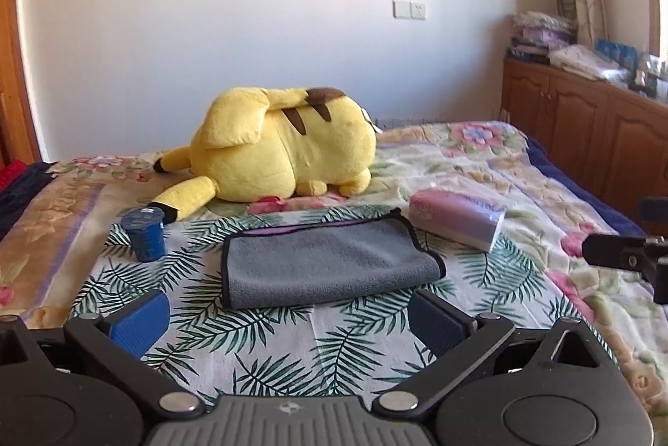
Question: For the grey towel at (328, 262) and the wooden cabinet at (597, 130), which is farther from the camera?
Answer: Seen from the camera, of the grey towel at (328, 262) and the wooden cabinet at (597, 130) the further one is the wooden cabinet.

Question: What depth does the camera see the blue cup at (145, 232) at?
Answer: The blue cup at (145, 232) lies at roughly 511 mm from the camera.

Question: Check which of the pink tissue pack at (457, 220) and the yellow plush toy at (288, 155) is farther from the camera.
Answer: Seen from the camera, of the pink tissue pack at (457, 220) and the yellow plush toy at (288, 155) the further one is the yellow plush toy.

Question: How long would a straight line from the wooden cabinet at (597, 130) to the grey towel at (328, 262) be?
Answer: The segment joining the wooden cabinet at (597, 130) and the grey towel at (328, 262) has a length of 1374 mm.

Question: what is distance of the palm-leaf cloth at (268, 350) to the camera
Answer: The picture puts the palm-leaf cloth at (268, 350) at a depth of 385 mm.

